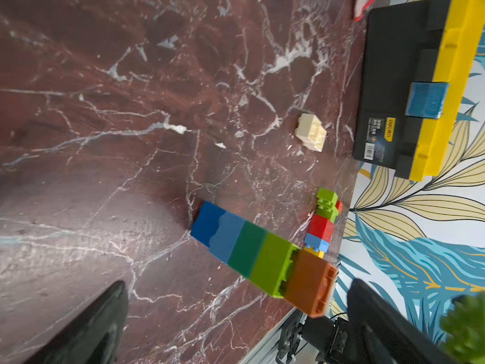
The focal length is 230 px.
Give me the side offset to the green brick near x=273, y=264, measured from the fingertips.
Approximately 0.9 inches to the right.
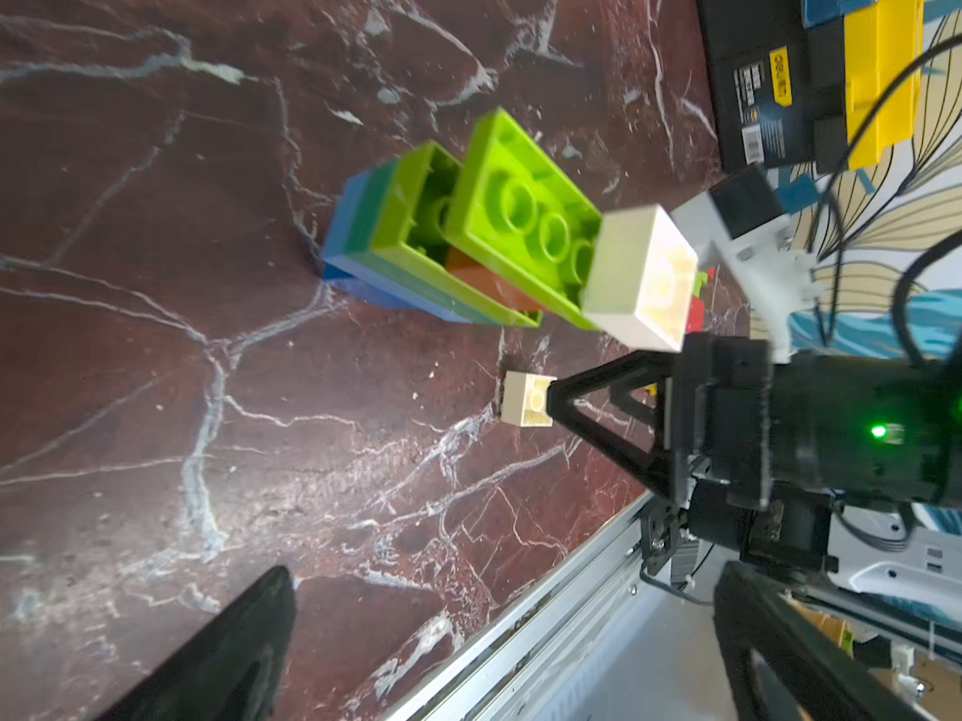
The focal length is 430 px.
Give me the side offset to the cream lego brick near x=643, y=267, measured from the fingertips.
Approximately 1.5 inches to the right.
